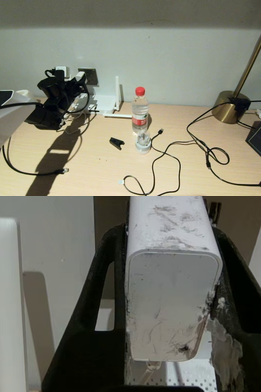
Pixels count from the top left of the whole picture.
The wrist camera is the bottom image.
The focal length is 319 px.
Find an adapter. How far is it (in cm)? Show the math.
Position in the image: (171, 275)
Opposite edges: (125, 269), (221, 274)
Span in pixels = √((221 − 125)² + (274 − 269)²) = 96 px
Actual span ≈ 3.1 cm
Distance = focal length × actual span ÷ span in pixels = 319 × 3.1 ÷ 96 = 10.3 cm
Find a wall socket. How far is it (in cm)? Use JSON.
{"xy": [244, 196], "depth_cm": 15.9}
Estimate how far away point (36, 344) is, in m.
0.22
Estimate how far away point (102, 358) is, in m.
0.08
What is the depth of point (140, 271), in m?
0.10
